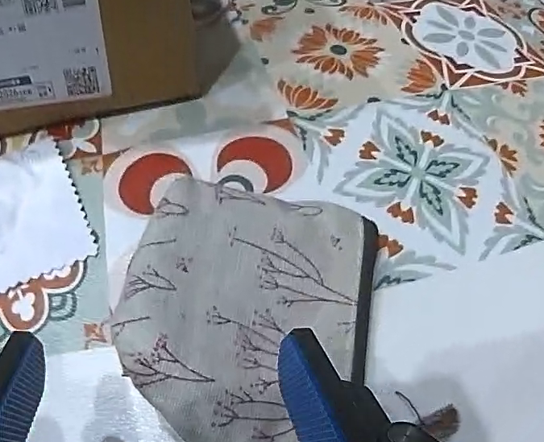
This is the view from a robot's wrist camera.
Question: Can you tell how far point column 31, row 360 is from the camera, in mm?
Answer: 103

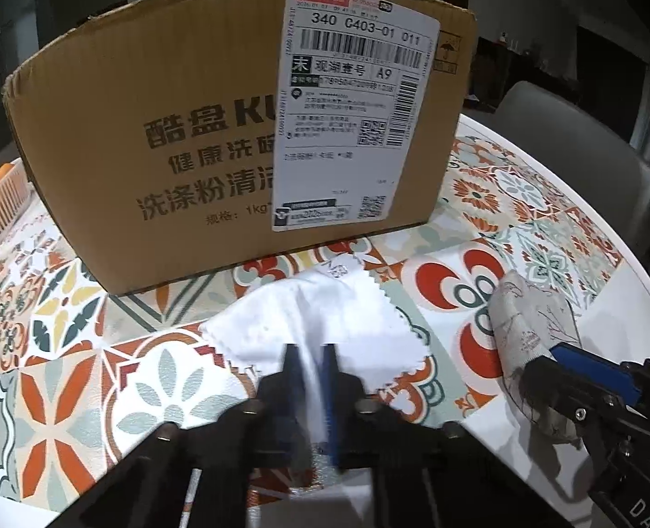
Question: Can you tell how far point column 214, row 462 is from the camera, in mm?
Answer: 49

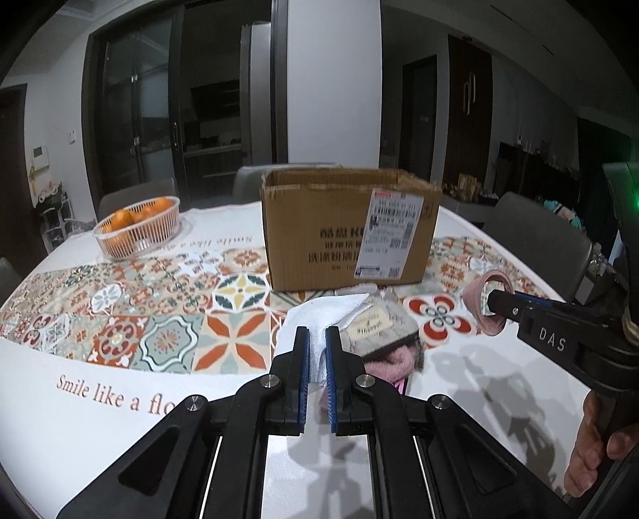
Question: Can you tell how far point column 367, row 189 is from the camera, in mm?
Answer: 278

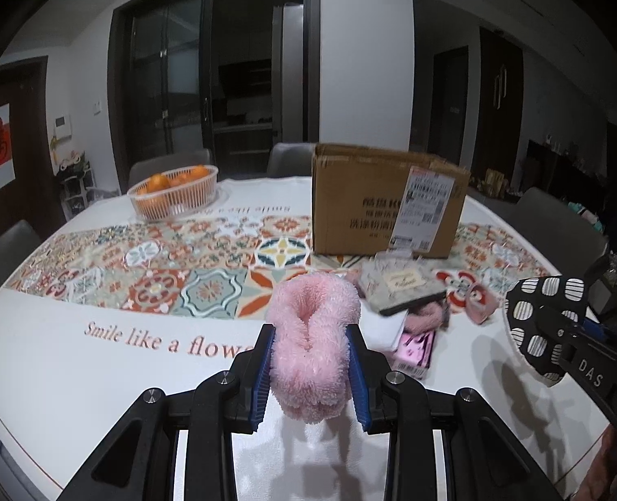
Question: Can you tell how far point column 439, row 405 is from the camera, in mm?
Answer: 58

